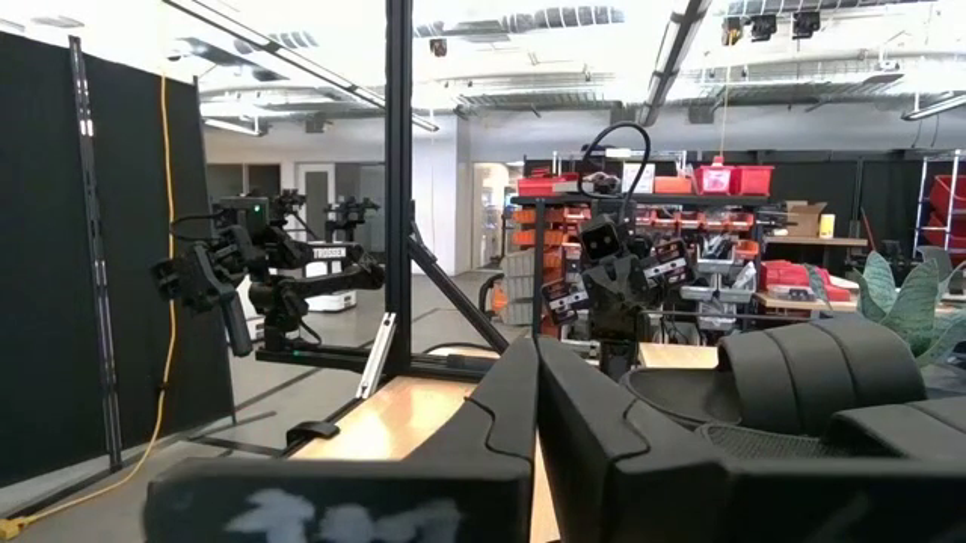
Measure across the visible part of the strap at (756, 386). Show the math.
Actual size: about 2.6 cm
Opposite edges: (738, 392), (789, 377)
Size in the image = sqrt((789 - 738)^2 + (392 - 377)^2) = 53 px
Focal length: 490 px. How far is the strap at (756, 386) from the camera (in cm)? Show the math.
Distance = focal length * actual size / size in the image = 490 * 2.6 / 53 = 24.0 cm
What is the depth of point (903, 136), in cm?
425.7
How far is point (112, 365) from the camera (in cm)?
214.7
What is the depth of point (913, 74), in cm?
408.6
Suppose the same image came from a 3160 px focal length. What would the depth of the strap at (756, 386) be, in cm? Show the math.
Distance = focal length * actual size / size in the image = 3160 * 2.6 / 53 = 155.0 cm
